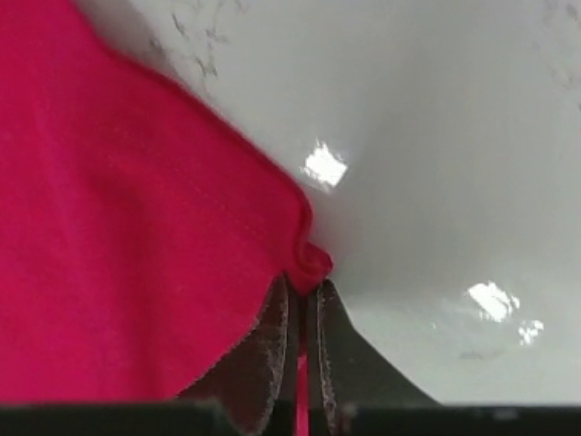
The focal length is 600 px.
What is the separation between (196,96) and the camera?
14.0 cm

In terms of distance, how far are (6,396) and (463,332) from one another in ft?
0.51

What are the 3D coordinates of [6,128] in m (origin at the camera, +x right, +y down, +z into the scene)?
(-0.074, -0.023, 0.159)

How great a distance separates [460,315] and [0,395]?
0.16m

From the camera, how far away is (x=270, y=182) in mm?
142

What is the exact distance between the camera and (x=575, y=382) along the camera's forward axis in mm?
142

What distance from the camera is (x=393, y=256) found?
0.14 metres

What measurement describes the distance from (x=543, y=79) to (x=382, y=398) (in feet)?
0.24

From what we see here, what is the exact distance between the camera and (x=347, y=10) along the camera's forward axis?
12.1cm

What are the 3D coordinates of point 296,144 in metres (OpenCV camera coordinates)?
(0.002, -0.017, 0.137)

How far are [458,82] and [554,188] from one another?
3.0 centimetres

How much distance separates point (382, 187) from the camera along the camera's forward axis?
0.14 m

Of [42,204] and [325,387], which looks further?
[42,204]

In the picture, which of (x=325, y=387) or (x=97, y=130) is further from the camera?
(x=97, y=130)

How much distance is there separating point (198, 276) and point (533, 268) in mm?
83

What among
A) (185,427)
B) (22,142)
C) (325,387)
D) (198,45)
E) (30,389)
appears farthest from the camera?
(30,389)

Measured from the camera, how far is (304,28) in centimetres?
12.5

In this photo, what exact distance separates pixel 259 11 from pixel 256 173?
37 mm

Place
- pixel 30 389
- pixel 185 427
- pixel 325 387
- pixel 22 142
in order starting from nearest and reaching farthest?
pixel 185 427, pixel 325 387, pixel 22 142, pixel 30 389

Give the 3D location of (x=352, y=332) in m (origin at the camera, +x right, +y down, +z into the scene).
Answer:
(0.011, 0.020, 0.107)

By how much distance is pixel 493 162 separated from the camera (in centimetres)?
12.5

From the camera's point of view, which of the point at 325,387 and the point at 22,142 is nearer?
the point at 325,387

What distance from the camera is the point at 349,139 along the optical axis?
0.13 meters
